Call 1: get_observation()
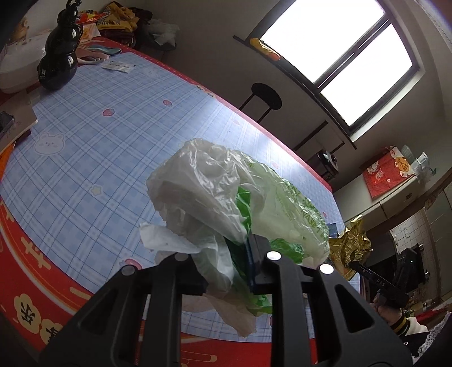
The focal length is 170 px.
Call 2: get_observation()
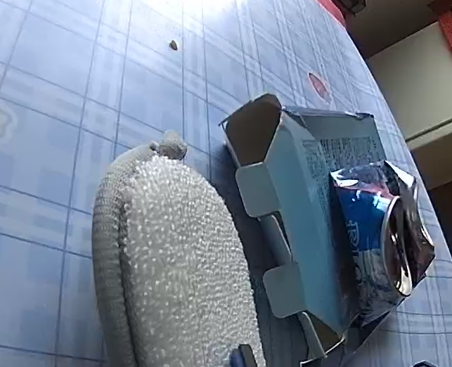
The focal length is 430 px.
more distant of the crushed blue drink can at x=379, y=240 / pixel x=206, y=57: Pixel x=206, y=57.
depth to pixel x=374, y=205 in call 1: 1240 mm.
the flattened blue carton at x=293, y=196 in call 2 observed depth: 169 mm.
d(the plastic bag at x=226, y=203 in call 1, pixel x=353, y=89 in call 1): 1822 mm.
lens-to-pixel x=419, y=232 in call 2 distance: 233 mm.
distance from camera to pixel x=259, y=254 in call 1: 81 mm.
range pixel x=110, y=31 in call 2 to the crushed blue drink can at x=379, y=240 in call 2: 148 mm.
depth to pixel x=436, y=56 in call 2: 1470 mm.
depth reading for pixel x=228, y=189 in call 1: 101 mm.
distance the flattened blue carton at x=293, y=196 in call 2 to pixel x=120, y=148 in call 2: 69 mm.
